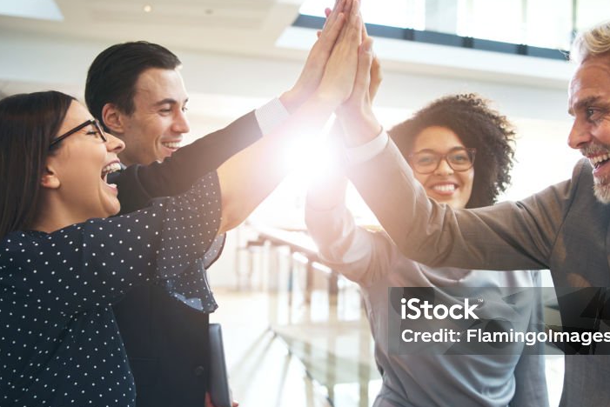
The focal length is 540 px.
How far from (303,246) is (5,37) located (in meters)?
5.22

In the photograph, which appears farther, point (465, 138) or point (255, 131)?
point (465, 138)

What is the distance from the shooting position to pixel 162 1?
5.64 meters

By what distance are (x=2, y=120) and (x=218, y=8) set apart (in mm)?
5161

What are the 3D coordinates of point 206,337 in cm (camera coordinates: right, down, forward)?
(-23, 31, 122)

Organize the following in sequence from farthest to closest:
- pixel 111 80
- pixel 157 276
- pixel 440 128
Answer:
pixel 440 128 → pixel 111 80 → pixel 157 276

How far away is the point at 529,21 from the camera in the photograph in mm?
7964

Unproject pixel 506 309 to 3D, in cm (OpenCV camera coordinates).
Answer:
(55, 29, 145)

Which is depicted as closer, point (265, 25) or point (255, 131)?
point (255, 131)

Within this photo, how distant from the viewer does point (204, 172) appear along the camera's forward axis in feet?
3.60

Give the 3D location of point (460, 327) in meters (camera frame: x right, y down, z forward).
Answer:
(0.41, 0.33, 1.40)

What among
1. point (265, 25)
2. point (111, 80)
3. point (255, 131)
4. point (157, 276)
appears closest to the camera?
point (157, 276)

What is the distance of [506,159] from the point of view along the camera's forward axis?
74.1 inches

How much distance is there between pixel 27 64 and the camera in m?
6.73

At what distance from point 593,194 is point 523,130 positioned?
8917mm

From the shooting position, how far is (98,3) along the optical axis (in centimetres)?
570

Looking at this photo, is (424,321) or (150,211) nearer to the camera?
(150,211)

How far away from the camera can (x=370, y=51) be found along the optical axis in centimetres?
124

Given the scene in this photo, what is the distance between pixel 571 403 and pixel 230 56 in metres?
7.00

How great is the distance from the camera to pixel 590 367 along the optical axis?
114 cm

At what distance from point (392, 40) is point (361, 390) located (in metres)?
5.13

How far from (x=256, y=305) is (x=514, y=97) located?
5227 mm

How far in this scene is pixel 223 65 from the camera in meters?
7.49
